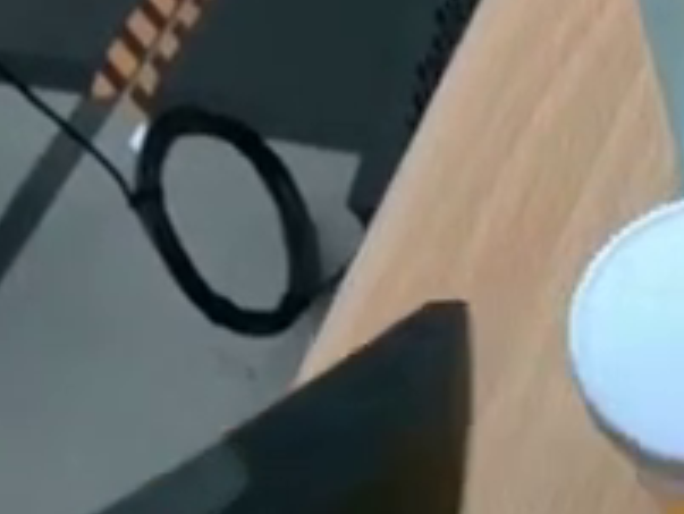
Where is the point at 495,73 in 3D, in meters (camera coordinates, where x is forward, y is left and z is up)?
(0.192, -0.027, 0.032)

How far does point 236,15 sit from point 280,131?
0.26 m

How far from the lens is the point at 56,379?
1497mm

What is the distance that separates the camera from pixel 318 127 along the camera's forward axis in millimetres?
1541

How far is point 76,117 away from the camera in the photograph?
173.9cm

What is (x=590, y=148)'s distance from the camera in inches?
6.91

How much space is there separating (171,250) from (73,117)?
600 mm

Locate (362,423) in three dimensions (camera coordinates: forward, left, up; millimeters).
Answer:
(82, -2, -12)

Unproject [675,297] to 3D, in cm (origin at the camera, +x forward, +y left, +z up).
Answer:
(9.1, -2.8, -0.4)

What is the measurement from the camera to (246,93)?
1.63 metres

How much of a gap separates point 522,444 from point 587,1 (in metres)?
0.08

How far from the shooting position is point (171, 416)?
1.40 m

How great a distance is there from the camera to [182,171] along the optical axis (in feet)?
5.15

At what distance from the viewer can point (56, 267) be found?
160.4cm

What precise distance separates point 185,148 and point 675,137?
1.46 meters

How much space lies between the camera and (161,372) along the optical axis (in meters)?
1.44
